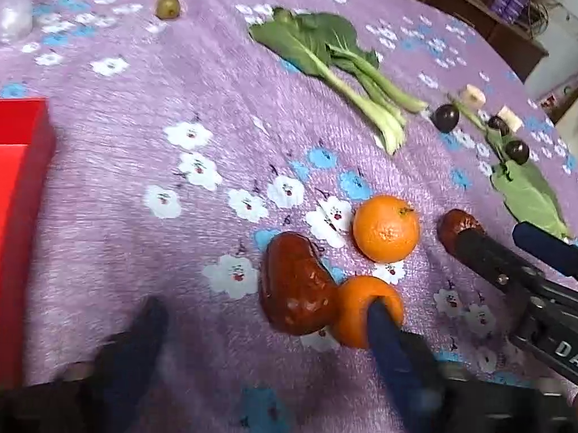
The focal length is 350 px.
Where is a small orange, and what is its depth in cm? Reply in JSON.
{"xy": [385, 224], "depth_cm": 16.8}
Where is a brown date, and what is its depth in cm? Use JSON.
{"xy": [300, 296], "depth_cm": 13.7}
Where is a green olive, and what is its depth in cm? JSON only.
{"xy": [168, 7], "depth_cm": 27.0}
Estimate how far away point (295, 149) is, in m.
0.22
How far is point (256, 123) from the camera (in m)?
0.22
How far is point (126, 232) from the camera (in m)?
0.16
